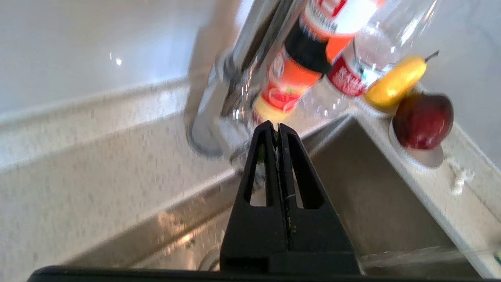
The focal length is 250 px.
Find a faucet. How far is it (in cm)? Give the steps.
Position in the image: (220, 129)
Opposite edges: (214, 62), (263, 80)
Size in the image = sqrt((263 - 214)**2 + (80 - 62)**2) = 52 px
Physical size ~ 4.1 cm
Distance = focal length * physical size / size in the image = 250 * 4.1 / 52 = 19.7 cm
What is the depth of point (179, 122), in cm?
27.5
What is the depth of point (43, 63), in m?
0.16
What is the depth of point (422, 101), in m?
0.36
